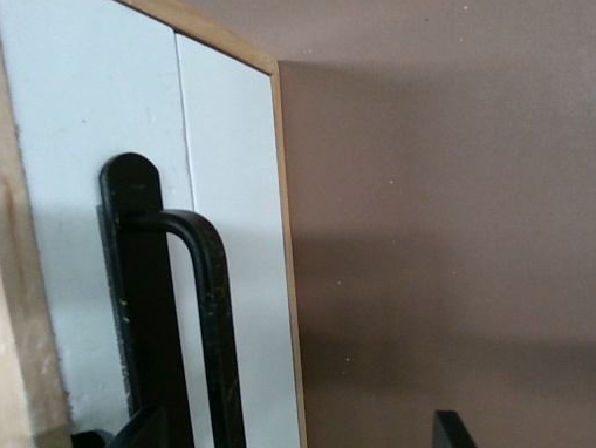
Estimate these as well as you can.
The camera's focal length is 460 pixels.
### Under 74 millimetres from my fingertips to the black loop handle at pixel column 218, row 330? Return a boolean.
True

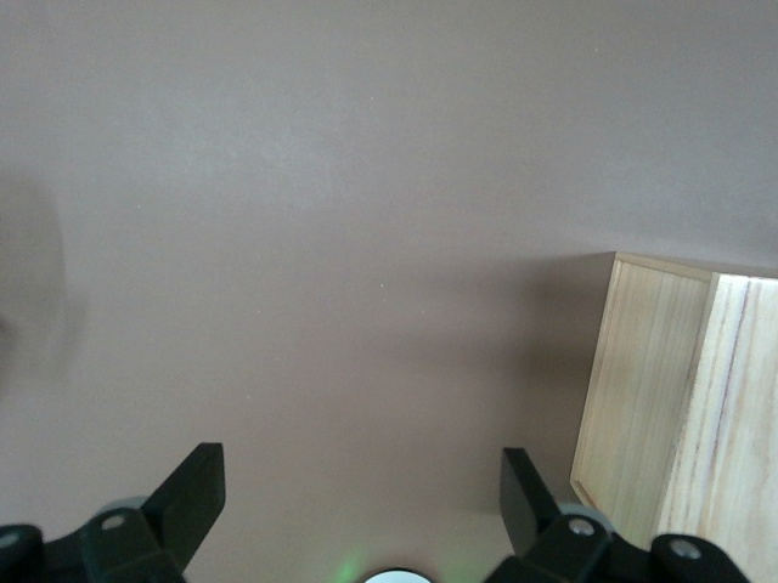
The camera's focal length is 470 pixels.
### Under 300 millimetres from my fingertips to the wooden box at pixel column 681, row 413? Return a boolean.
False

